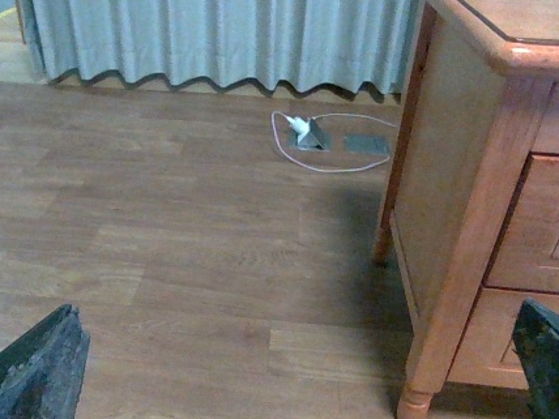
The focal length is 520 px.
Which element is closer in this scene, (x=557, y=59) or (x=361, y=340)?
(x=557, y=59)

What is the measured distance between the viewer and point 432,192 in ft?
2.14

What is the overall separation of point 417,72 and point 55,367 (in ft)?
2.53

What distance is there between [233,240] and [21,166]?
2.025 ft

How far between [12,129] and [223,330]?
3.307 ft

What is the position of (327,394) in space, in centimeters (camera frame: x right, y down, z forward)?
(6.8, 26.9, 75.4)

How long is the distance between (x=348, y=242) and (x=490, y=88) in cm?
65.5

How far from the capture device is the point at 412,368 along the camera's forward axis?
0.66 metres

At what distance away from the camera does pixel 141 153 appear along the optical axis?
138.0cm

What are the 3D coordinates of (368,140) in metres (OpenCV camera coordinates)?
(0.258, -0.201, 1.546)

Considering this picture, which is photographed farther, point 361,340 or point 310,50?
point 310,50

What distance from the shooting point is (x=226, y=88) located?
1847mm

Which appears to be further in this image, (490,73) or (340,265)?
(340,265)

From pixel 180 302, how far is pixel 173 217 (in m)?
0.27

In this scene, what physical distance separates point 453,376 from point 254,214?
615mm

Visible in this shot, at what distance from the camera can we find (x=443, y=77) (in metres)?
0.64

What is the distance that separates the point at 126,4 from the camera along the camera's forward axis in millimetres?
1653

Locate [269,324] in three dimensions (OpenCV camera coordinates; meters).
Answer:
(-0.018, 0.194, 0.877)

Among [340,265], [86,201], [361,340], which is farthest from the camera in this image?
[86,201]

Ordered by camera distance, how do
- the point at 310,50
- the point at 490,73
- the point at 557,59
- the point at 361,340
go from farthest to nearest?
the point at 310,50 > the point at 361,340 > the point at 490,73 > the point at 557,59

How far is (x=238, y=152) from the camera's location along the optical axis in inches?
56.07

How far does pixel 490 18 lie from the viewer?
472 mm

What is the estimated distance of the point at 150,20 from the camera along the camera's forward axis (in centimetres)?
170.0
